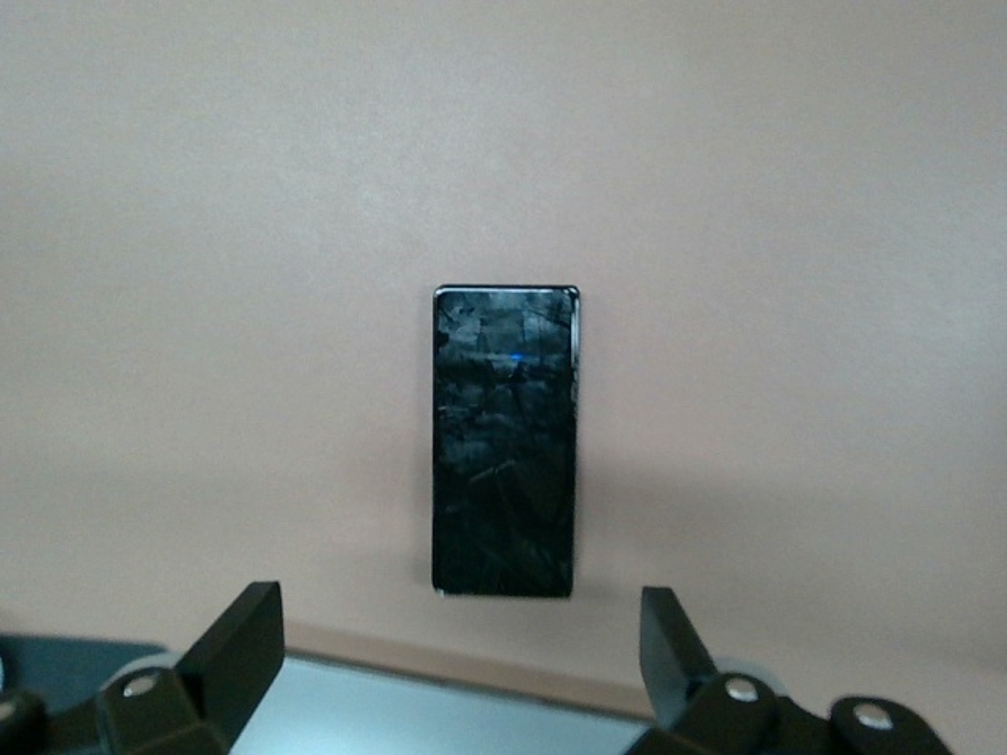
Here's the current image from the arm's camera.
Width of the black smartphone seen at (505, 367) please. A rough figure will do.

7 cm

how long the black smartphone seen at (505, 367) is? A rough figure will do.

15 cm

